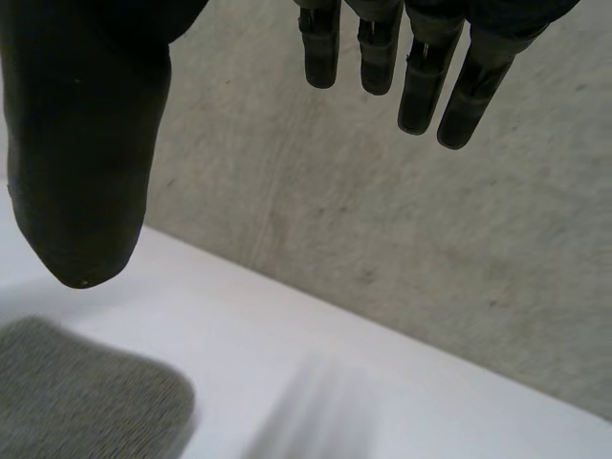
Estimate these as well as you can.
> How far from the camera would you say point 223,416 is, in millimetres? Number only.
257
> How far from the camera would you say point 372,420 is, in millimetres? Number only.
310
> How far from the camera would you say point 247,383 is, in millimetres? Number only.
290
> How far from the camera would you say point 487,407 is, in millimetres? Number only.
389
> How far from the camera would you say point 438,402 is, in millimetres? Number only.
366
> How far from the camera would you say point 488,362 is, in millimetres? Number only.
466
> Need depth of point 436,399 from the camera. Measure in millimetres. Number only.
367
